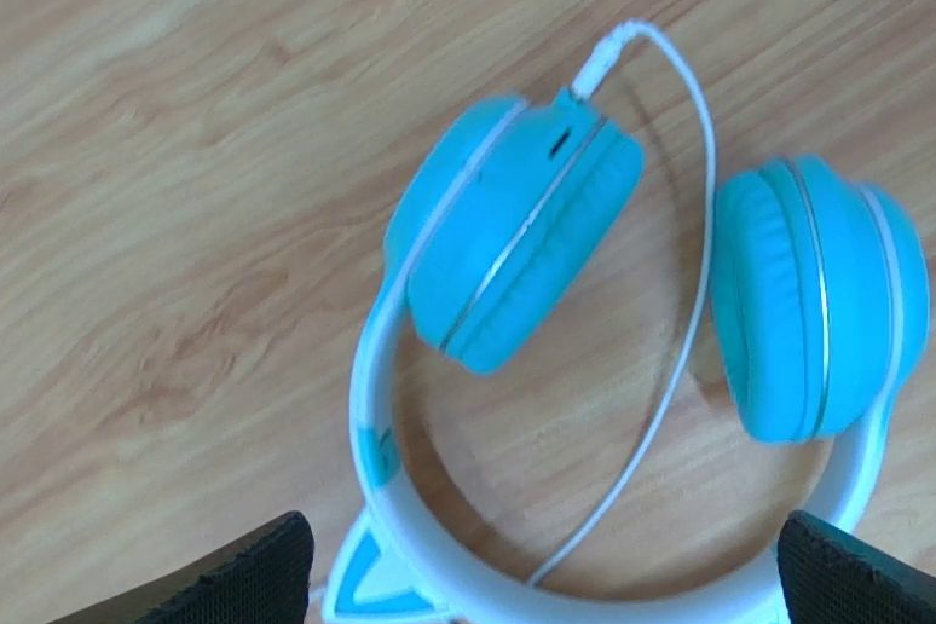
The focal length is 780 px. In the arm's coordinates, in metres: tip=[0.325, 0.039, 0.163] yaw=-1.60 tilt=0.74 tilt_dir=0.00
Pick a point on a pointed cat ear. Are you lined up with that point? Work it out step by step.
Pointed cat ear: at (382, 598)
Spot straight below the gripper: (564, 417)
Gap right in the image ≈ -0.065 m
Gap up in the image ≈ -0.062 m
Image right, in the arm's axes = (cos(yaw), sin(yaw)) = (cos(-1.60), sin(-1.60)) = (-0.029, -1.000)
Image up, in the arm's axes = (-sin(yaw), cos(yaw)) = (1.000, -0.029)
Move = gap right × image right + gap up × image up = -0.065 × (-0.029, -1.000) + (-0.062) × (1.000, -0.029) = (-0.060, 0.067) m
Target = tip + move = (0.325, 0.039) + (-0.060, 0.067) = (0.265, 0.106) m
Distance to move = √((-0.060)² + 0.067²) = 0.090 m
Lined up (within 0.02 m)? 0.090 ≥ 0.02, so no
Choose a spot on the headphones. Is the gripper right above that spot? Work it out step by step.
Headphones: at (516, 195)
Spot straight below the gripper: (564, 417)
Gap right in the image ≈ -0.011 m
Gap up in the image ≈ 0.070 m
Image right, in the arm's axes = (cos(yaw), sin(yaw)) = (cos(-1.60), sin(-1.60)) = (-0.029, -1.000)
Image up, in the arm's axes = (-sin(yaw), cos(yaw)) = (1.000, -0.029)
Move = gap right × image right + gap up × image up = -0.011 × (-0.029, -1.000) + 0.070 × (1.000, -0.029) = (0.070, 0.009) m
Target = tip + move = (0.325, 0.039) + (0.070, 0.009) = (0.395, 0.048) m
Distance to move = √(0.070² + 0.009²) = 0.071 m
Lined up (within 0.02 m)? 0.071 ≥ 0.02, so no
